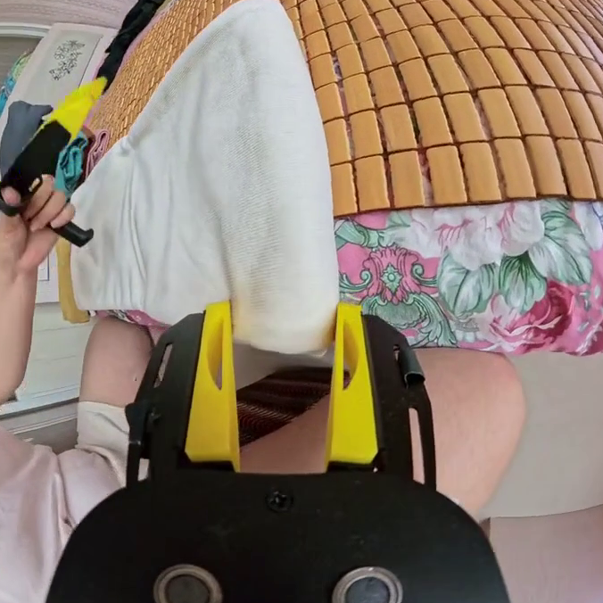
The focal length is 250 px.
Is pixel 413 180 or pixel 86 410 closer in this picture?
pixel 413 180

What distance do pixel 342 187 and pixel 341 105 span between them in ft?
0.237

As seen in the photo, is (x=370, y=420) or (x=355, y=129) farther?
(x=355, y=129)

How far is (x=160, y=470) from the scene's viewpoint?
4.9 cm

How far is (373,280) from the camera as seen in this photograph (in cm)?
17.2

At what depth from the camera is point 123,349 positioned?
469 millimetres

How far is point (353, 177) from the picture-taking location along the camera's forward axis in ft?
0.537

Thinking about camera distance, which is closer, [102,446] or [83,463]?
[83,463]

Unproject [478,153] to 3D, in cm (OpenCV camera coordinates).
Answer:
(11.2, -9.1, 11.8)

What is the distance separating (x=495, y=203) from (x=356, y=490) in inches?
6.39

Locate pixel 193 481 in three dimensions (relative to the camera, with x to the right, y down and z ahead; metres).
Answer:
(-0.024, 0.041, 0.044)

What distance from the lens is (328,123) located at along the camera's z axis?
0.556 feet

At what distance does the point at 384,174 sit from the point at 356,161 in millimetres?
24

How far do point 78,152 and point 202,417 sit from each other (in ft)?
2.552

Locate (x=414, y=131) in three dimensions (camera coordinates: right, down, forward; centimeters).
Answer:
(7.8, -11.3, 13.7)

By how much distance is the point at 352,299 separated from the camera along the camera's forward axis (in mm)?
184

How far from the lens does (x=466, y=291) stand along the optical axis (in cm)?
14.1

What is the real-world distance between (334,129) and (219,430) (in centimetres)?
20.5

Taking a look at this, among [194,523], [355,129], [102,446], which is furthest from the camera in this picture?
[102,446]

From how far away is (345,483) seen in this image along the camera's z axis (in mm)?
47

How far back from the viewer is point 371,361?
0.281 feet

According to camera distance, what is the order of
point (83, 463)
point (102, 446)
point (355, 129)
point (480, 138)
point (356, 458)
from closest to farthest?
point (356, 458)
point (480, 138)
point (355, 129)
point (83, 463)
point (102, 446)

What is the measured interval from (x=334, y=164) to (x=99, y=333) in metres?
0.642
